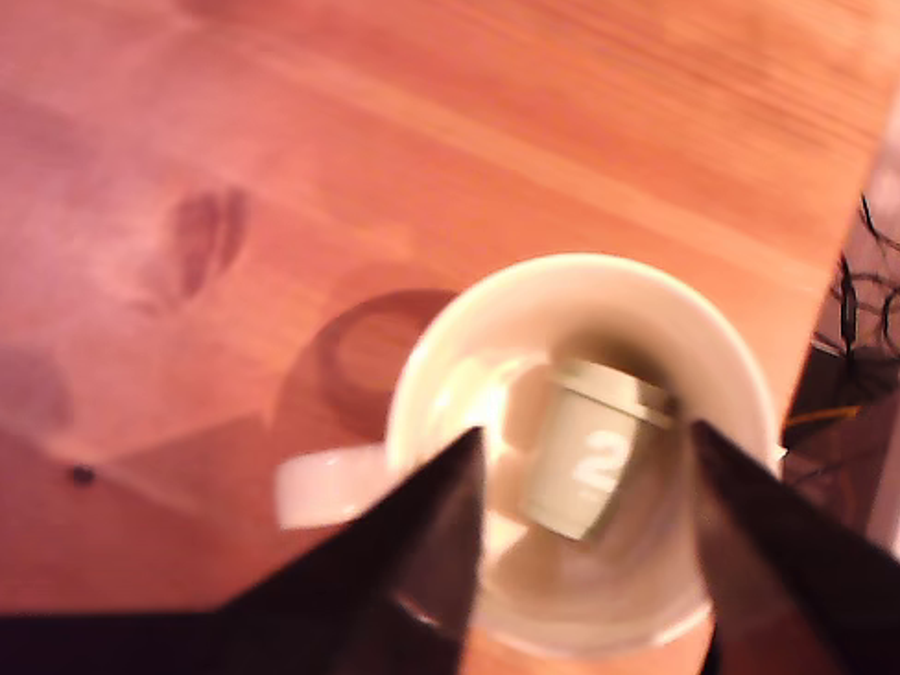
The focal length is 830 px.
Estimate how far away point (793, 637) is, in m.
0.082
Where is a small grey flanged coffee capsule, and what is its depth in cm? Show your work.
Pixel: (605, 406)
Endpoints: (565, 536), (623, 373)
Apparent span = sqrt((623 - 565)^2 + (536 - 373)^2) = 173 px
Actual span ≈ 4.4 cm
Depth = focal length * actual span / apparent span = 830 * 4.4 / 173 = 21.1 cm
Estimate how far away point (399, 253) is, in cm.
26.4
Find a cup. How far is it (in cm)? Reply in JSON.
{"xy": [613, 591], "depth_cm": 19.3}
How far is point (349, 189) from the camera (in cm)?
26.9
